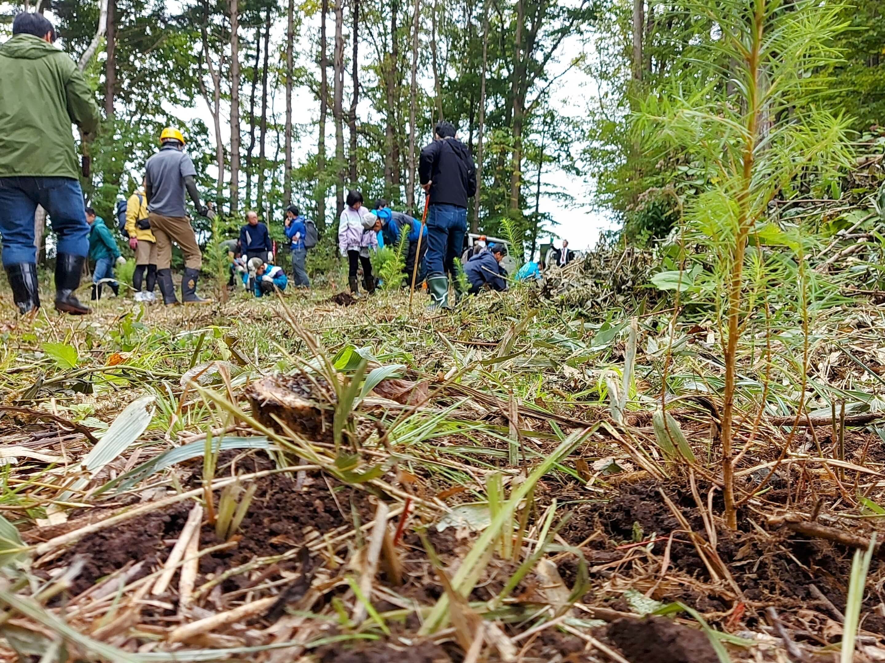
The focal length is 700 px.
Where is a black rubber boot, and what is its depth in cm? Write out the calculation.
Location: (69, 284)
Edges: (66, 253), (72, 315)
Apparent span = √((72 − 66)² + (315 − 253)²) = 62 px
Physical span ≈ 39.0 cm
Distance = focal length × physical span / apparent span = 700 × 39.0 / 62 = 440.3 cm
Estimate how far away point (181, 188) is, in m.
6.194
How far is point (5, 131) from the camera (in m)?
4.155
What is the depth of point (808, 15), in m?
1.623
